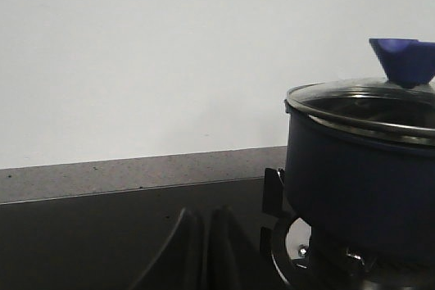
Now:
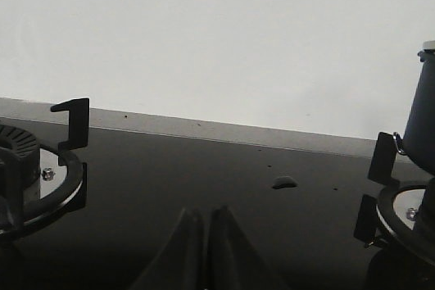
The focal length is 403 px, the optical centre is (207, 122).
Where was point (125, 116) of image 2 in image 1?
[9, 176]
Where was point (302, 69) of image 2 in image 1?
[192, 93]
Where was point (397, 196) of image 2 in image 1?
[290, 229]
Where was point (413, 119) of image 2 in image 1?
[288, 168]
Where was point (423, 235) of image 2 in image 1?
[313, 278]
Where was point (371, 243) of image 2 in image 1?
out of view
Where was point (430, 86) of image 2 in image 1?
[297, 142]
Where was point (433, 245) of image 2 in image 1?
[322, 289]
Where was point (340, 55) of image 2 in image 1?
[226, 73]
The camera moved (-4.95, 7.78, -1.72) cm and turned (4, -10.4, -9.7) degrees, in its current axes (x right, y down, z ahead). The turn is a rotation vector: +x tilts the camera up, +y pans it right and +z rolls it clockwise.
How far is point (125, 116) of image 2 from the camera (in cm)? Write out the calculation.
Same point in image 1: (9, 176)
Lens distortion: small
Corrected for the turn = (9, 176) rotated by (-4, 10.4, 9.7) degrees = (84, 174)
Shift in y = 174 - 116 = 58 px
Pixels from centre = 174 - 122 = 52 px
Depth = (focal length · move down - pixels from centre · move ahead) / shift = (403 · 7.78 - 52 · (-1.72)) / 58 = (3135.34 - (-89.44)) / 58 = 3224.78 / 58 = 55.6 cm
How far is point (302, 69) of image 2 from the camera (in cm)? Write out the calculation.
Same point in image 1: (192, 93)
Lens distortion: small
Corrected for the turn = (192, 93) rotated by (-4, 10.4, 9.7) degrees = (268, 125)
Shift in y = 125 - 69 = 56 px
Pixels from centre = 125 - 122 = 3 px
Depth = (focal length · move down - pixels from centre · move ahead) / shift = (403 · 7.78 - 3 · (-1.72)) / 56 = (3135.34 - (-5.16)) / 56 = 3140.5 / 56 = 56.1 cm
